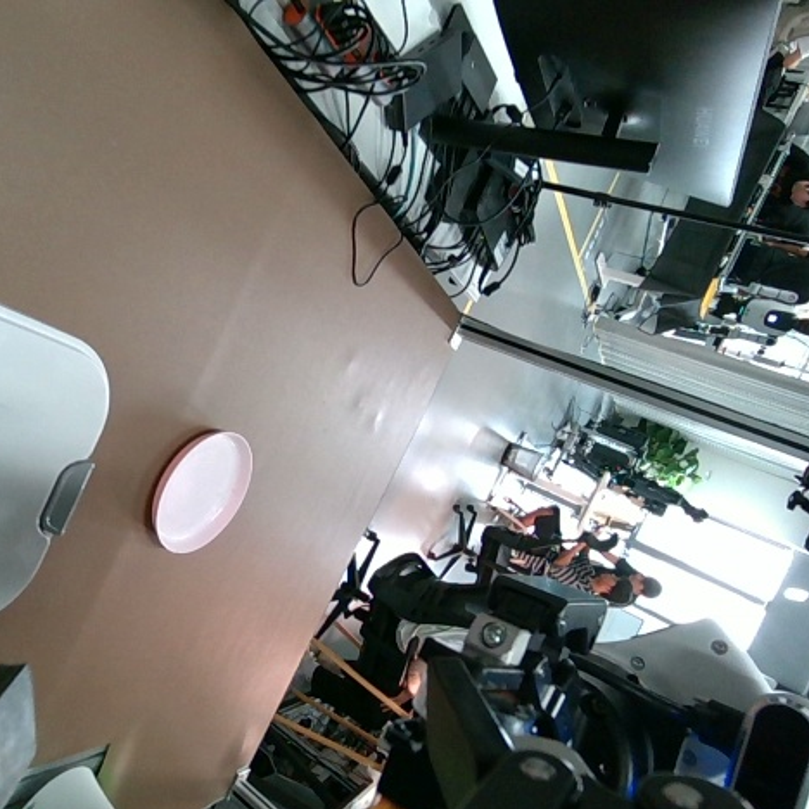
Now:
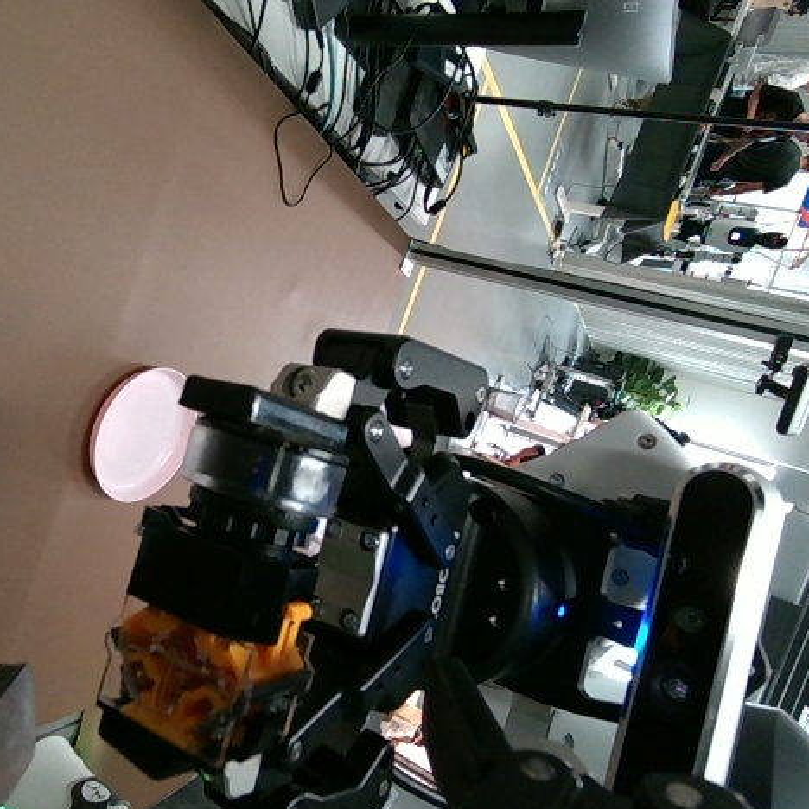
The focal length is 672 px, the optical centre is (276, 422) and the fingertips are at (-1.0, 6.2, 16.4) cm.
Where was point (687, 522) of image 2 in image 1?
[757, 742]
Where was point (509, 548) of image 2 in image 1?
[608, 734]
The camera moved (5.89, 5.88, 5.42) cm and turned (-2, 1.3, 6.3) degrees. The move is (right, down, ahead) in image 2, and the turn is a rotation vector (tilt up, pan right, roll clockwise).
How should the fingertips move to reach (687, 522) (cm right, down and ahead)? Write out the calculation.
In image 1: (757, 742)
Lens distortion: small
Without the rotation = (757, 742) rotated by (2, -1.3, -6.3) degrees = (757, 657)
Parallax in y = 657 - 522 = 135 px
Pixels from centre = 657 - 422 = 235 px
Depth = (focal length · move down - pixels from centre · move ahead) / parallax = (672 · 5.88 - 235 · 5.42) / 135 = (3951.36 - 1273.7) / 135 = 2677.66 / 135 = 19.8 cm
Right of the camera = (x - centre x) · depth / focal length = (687 - 276) · 19.8 / 672 = 12.1 cm
Down from the camera = (y - centre y) · depth / focal length = (522 - 422) · 19.8 / 672 = 2.9 cm
Offset = (right, down, depth) - fingertips = (12.1, 2.9, 19.8) - (-1.0, 6.2, 16.4) = (13.1, -3.3, 3.4) cm
Between the fingers? no
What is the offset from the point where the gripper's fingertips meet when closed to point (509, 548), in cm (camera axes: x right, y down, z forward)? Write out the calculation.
In image 1: (608, 734)
Lens distortion: small
Without the rotation = (608, 734) rotated by (2, -1.3, -6.3) degrees = (615, 666)
Parallax in y = 666 - 548 = 118 px
Pixels from centre = 666 - 422 = 244 px
Depth = (focal length · move down - pixels from centre · move ahead) / parallax = (672 · 5.88 - 244 · 5.42) / 118 = (3951.36 - 1322.48) / 118 = 2628.88 / 118 = 22.3 cm
Right of the camera = (x - centre x) · depth / focal length = (509 - 276) · 22.3 / 672 = 7.7 cm
Down from the camera = (y - centre y) · depth / focal length = (548 - 422) · 22.3 / 672 = 4.2 cm
Offset = (right, down, depth) - fingertips = (7.7, 4.2, 22.3) - (-1.0, 6.2, 16.4) = (8.7, -2.0, 5.9) cm
Between the fingers? no
